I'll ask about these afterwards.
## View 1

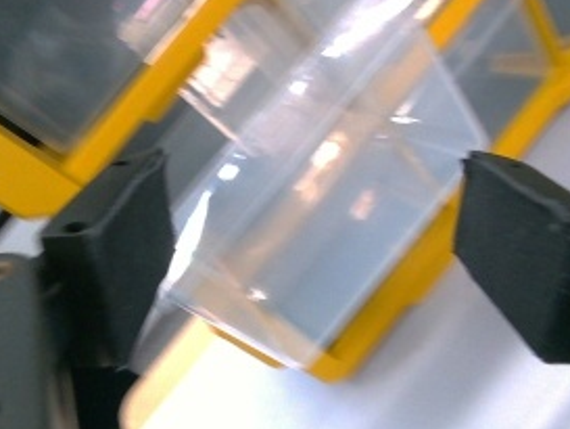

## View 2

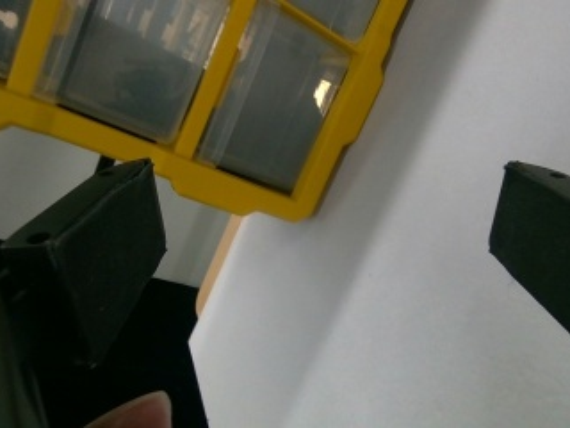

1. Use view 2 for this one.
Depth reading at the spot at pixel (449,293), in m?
0.184
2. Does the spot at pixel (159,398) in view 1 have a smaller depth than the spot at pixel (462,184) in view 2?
Nope
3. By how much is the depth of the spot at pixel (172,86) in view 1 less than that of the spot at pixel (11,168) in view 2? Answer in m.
0.853
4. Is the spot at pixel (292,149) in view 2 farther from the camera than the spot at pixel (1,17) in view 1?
Yep
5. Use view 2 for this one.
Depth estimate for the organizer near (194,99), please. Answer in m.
0.256
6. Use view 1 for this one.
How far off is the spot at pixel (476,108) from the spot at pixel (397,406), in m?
0.187
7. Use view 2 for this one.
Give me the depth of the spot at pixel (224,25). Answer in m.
0.246
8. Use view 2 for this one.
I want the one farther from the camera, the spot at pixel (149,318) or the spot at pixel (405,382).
spot at pixel (149,318)
